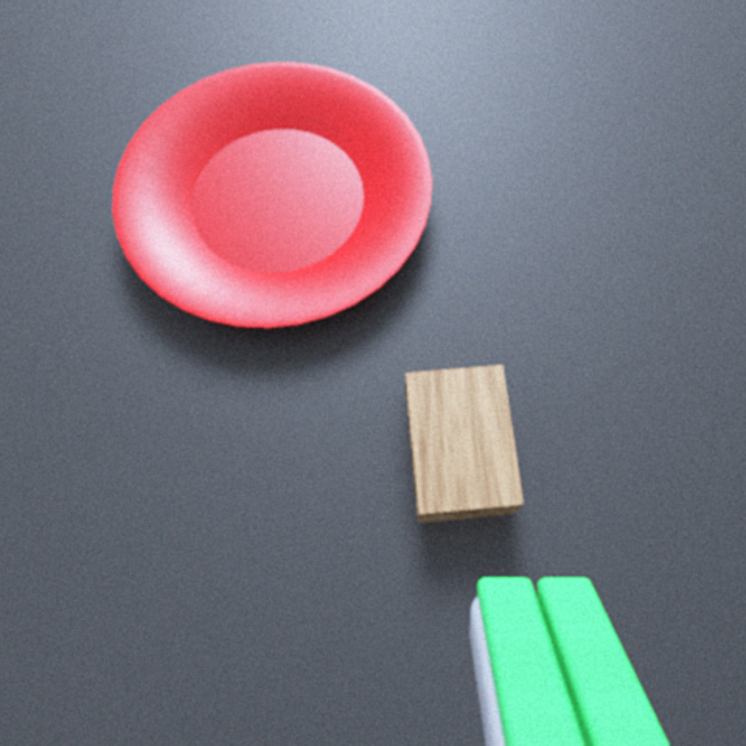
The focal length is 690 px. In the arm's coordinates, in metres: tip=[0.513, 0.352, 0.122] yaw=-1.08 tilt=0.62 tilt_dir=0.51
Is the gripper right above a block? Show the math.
Block: pixel (462, 443)
Where the gripper would land, going straight down: (451, 634)
Gap right in the picture ≈ 0.004 m
Gap up in the picture ≈ 0.068 m
Picture right, in the arm's axes = (cos(yaw), sin(yaw)) = (cos(-1.08), sin(-1.08)) = (0.471, -0.882)
Picture up, in the arm's axes = (-sin(yaw), cos(yaw)) = (0.882, 0.471)
Move = gap right × picture right + gap up × picture up = 0.004 × (0.471, -0.882) + 0.068 × (0.882, 0.471) = (0.062, 0.029) m
Target = tip + move = (0.513, 0.352) + (0.062, 0.029) = (0.575, 0.381) m
Distance to move = √(0.062² + 0.029²) = 0.068 m
Lined up (within 0.02 m)? 0.068 ≥ 0.02, so no
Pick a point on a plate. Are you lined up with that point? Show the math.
Plate: pixel (272, 195)
Where the gripper would land, going straight down: (451, 634)
Gap right in the picture ≈ -0.082 m
Gap up in the picture ≈ 0.192 m
Picture right, in the arm's axes = (cos(yaw), sin(yaw)) = (cos(-1.08), sin(-1.08)) = (0.471, -0.882)
Picture up, in the arm's axes = (-sin(yaw), cos(yaw)) = (0.882, 0.471)
Move = gap right × picture right + gap up × picture up = -0.082 × (0.471, -0.882) + 0.192 × (0.882, 0.471) = (0.131, 0.163) m
Target = tip + move = (0.513, 0.352) + (0.131, 0.163) = (0.644, 0.515) m
Distance to move = √(0.131² + 0.163²) = 0.209 m
Lined up (within 0.02 m)? 0.209 ≥ 0.02, so no
